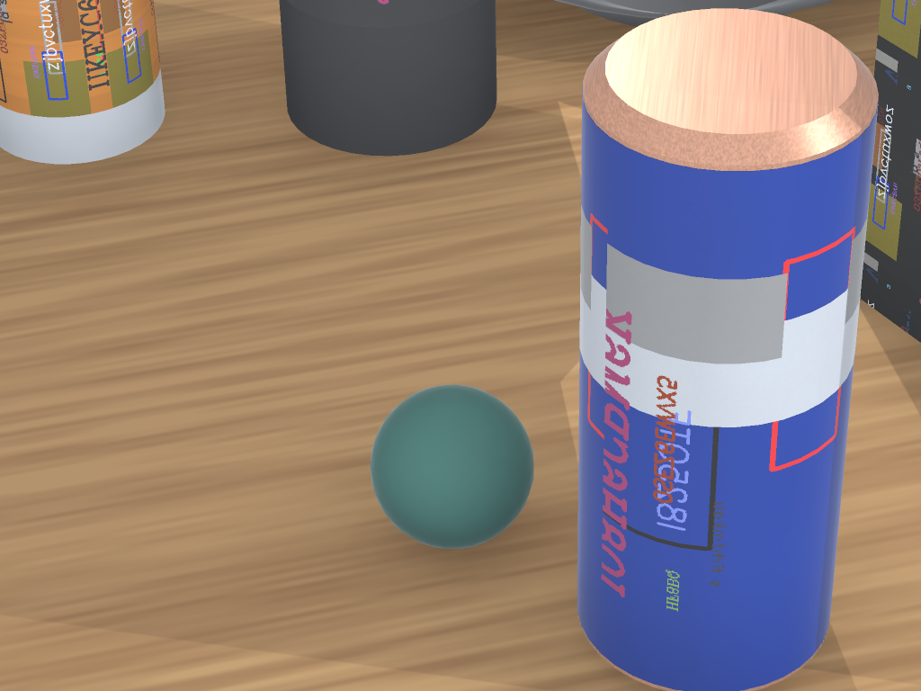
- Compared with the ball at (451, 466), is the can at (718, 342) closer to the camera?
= yes
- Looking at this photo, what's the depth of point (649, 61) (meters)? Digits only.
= 0.434
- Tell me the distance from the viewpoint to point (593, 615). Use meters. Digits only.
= 0.494
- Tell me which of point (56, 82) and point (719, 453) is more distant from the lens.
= point (56, 82)
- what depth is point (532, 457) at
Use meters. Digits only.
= 0.522
